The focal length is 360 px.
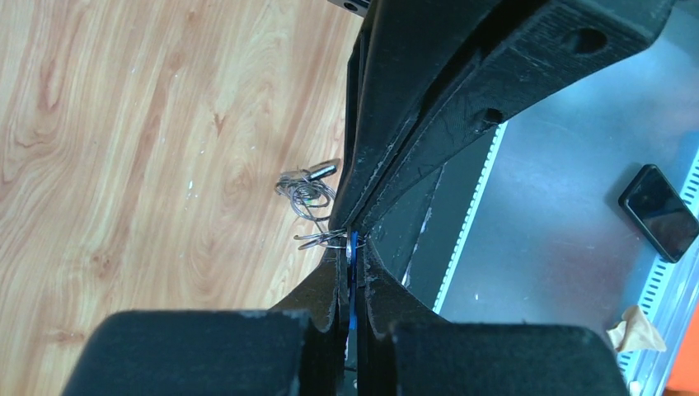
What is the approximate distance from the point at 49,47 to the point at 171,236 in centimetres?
21.7

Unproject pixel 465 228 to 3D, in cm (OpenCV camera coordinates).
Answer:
(14.5, 3.6, 47.3)

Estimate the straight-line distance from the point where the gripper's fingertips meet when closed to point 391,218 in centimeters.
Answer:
30.1

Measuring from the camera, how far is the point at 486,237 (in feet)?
1.580

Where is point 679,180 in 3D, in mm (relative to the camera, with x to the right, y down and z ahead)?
(507, -33, 552)

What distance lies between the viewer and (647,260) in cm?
55.8

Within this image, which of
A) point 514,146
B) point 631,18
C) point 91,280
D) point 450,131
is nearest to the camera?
point 631,18

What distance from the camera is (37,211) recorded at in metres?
0.359

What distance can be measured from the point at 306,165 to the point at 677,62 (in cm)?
56.6

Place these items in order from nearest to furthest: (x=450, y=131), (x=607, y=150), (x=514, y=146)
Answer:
(x=450, y=131), (x=514, y=146), (x=607, y=150)

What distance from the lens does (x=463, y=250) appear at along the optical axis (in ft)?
1.563

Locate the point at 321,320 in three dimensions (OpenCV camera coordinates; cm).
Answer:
(-0.7, 2.3, 6.9)

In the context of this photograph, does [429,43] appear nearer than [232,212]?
Yes

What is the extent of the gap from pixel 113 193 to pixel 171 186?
5.7 cm

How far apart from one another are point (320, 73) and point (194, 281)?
0.909ft

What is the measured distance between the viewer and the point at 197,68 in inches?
14.82

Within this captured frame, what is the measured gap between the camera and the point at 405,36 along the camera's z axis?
80mm

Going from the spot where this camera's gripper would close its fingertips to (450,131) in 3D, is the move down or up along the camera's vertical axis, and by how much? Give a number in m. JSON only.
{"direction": "up", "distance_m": 0.038}

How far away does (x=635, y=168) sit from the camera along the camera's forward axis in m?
0.526

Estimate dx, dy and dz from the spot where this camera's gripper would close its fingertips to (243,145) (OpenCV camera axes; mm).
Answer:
(-124, -80, 248)

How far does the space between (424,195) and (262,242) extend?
0.206m

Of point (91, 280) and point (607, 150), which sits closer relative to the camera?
point (91, 280)

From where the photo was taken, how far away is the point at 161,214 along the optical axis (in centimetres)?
38.7

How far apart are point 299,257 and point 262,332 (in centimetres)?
40.6

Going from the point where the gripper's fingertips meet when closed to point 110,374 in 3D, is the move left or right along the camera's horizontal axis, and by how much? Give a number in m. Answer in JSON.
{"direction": "left", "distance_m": 0.020}

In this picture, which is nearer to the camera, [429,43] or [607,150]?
[429,43]

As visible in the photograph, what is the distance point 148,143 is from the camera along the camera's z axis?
37.5cm
